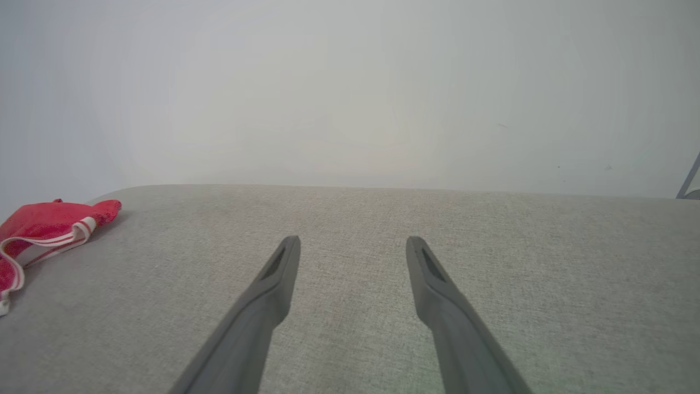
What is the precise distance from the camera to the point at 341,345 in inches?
6.02

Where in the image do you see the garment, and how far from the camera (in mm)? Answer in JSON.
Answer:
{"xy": [44, 221], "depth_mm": 295}

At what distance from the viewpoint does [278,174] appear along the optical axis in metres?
0.569

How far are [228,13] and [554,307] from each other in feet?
1.789

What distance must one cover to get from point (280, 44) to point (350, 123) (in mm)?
166

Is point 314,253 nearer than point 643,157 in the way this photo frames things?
Yes

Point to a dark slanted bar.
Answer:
(689, 180)

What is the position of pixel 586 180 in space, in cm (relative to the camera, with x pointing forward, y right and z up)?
(39.3, 35.7, 2.4)

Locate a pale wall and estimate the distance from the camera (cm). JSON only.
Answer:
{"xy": [350, 82], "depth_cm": 42.6}

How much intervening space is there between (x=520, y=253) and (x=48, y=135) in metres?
1.137

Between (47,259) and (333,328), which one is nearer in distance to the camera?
(333,328)

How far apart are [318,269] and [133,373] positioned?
129 mm

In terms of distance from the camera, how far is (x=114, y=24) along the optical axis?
1.630ft

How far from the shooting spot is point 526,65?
1.135ft

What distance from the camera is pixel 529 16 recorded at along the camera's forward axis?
31.9 centimetres

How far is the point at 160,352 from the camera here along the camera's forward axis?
167mm

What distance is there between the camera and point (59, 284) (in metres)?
0.253

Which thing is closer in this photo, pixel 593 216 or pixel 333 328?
pixel 333 328

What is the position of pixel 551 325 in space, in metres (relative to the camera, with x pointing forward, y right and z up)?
(0.143, 0.111, -0.070)

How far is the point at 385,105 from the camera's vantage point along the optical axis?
0.429 meters
